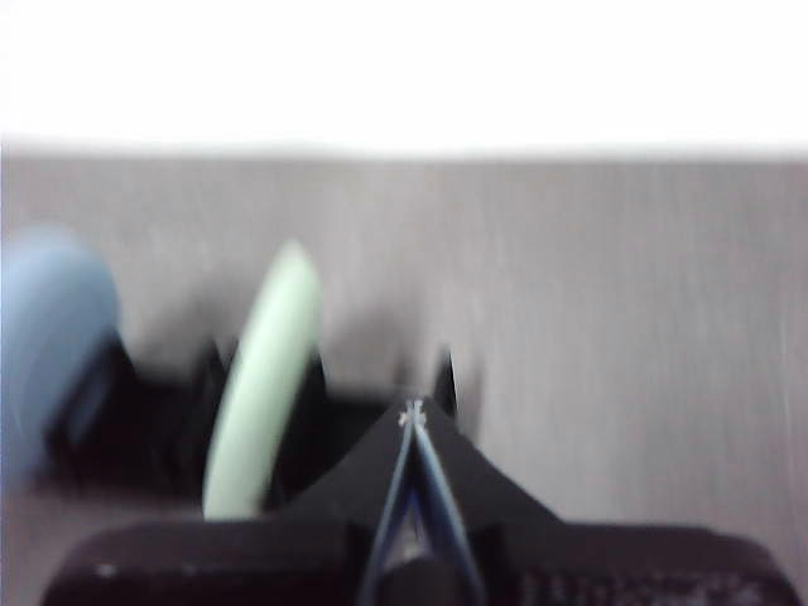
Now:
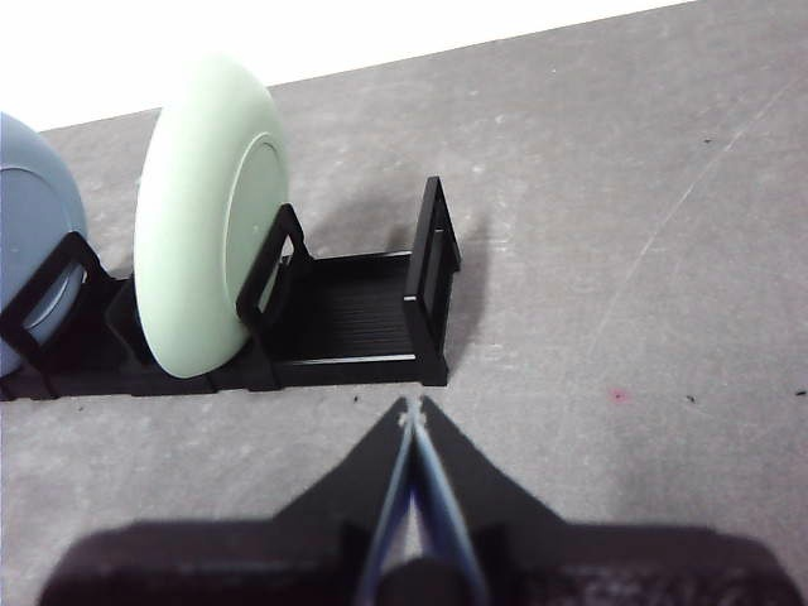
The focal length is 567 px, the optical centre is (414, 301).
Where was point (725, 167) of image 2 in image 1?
[687, 354]
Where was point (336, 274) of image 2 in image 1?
[347, 406]
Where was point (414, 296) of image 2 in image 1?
hidden
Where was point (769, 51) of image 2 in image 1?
[738, 230]
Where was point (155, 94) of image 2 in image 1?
[173, 149]
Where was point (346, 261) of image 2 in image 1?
[358, 398]
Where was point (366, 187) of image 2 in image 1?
[376, 306]
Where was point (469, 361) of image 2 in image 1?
hidden
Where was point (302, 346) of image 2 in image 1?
[315, 480]
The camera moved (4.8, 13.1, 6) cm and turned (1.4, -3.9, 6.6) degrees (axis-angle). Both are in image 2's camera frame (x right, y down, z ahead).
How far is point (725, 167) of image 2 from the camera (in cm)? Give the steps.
Match in image 1: (687, 354)
Lens distortion: small
With the camera's turn undone = (687, 354) rotated by (-1.4, 3.9, -6.6) degrees = (742, 335)
Shift in y = 335 - 167 = 168 px
Pixels from centre = 335 - 301 = 34 px
Depth = (focal length * move down - pixels from centre * move ahead) / shift = (567 * 13.1 - 34 * 6) / 168 = (7427.7 - 204) / 168 = 7223.7 / 168 = 43.0 cm
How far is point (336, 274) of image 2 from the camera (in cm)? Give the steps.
Match in image 1: (347, 406)
Lens distortion: small
With the camera's turn undone = (347, 406) rotated by (-1.4, 3.9, -6.6) degrees = (399, 425)
Shift in y = 425 - 274 = 151 px
Pixels from centre = 425 - 301 = 124 px
Depth = (focal length * move down - pixels from centre * move ahead) / shift = (567 * 13.1 - 124 * 6) / 151 = (7427.7 - 744) / 151 = 6683.7 / 151 = 44.3 cm
